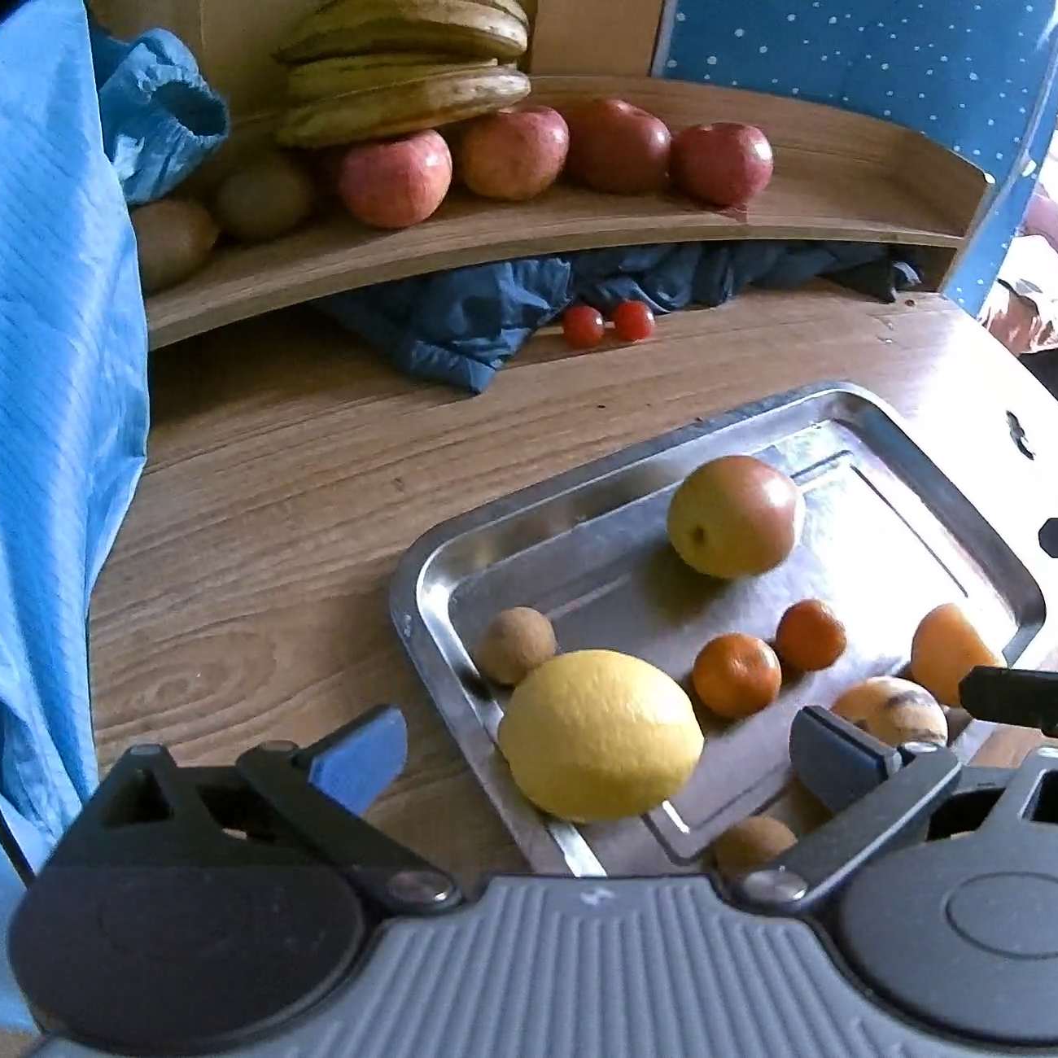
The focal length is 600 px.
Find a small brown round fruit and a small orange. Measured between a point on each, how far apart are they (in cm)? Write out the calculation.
Small brown round fruit: at (518, 640), depth ≈ 21.0 cm
Small orange: at (735, 670), depth ≈ 21.3 cm
Difference in the image plane ≈ 7.9 cm
Depth difference = 21.3 − 21.0 = 0.3 cm
Distance = √(difference in the image plane² + depth difference²) = √(7.9² + 0.3²) = 7.9 cm
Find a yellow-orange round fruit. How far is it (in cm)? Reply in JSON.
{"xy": [947, 648], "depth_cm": 21.5}
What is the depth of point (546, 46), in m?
0.280
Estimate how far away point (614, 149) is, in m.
0.298
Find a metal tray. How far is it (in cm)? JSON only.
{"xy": [893, 541], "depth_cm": 29.1}
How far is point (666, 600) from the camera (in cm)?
25.3
